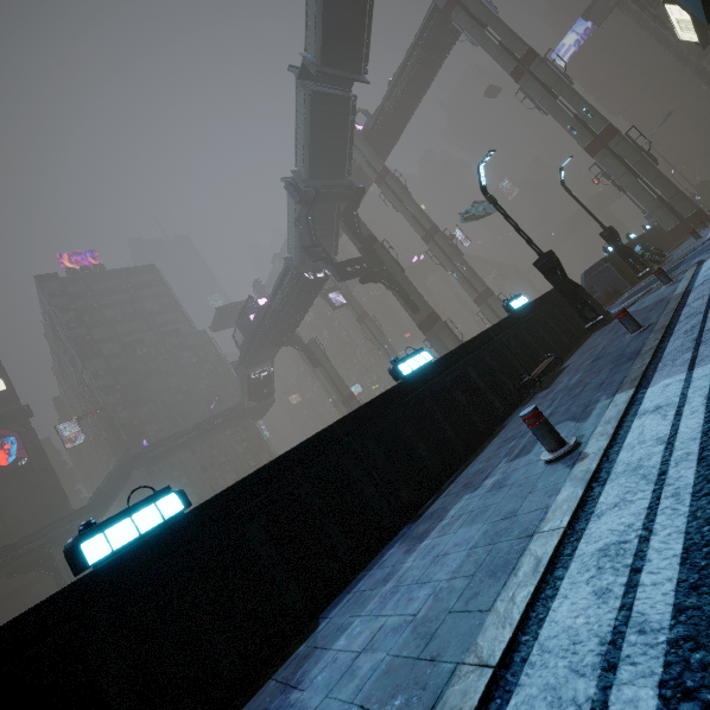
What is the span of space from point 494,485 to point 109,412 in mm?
58973

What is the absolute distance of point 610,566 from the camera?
2234 mm

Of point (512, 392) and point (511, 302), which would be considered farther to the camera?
point (511, 302)

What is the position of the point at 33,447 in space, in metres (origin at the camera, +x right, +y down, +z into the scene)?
(-38.84, 11.14, 44.99)

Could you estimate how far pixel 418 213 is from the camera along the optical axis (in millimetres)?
42230

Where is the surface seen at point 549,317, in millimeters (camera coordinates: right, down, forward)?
(6252, -1198, 12398)

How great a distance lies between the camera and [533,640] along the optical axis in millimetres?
2136

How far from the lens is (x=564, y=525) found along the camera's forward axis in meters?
2.93

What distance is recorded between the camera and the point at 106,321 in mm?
59649

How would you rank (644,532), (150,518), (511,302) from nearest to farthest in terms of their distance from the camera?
1. (644,532)
2. (150,518)
3. (511,302)

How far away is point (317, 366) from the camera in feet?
148

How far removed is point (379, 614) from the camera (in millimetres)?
3649

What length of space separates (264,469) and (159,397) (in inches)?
2277

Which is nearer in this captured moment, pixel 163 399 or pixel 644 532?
pixel 644 532

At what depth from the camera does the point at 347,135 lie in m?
31.0

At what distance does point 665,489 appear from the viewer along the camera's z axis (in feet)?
8.45

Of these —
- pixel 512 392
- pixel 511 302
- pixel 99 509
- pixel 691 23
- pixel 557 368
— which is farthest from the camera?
pixel 99 509

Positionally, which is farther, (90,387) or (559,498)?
(90,387)

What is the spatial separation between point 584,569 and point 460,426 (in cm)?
540

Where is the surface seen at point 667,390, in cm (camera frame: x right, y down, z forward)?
(336, 38, 414)

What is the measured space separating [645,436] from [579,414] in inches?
76.8

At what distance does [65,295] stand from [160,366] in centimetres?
1725

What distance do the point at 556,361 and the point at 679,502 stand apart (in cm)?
954
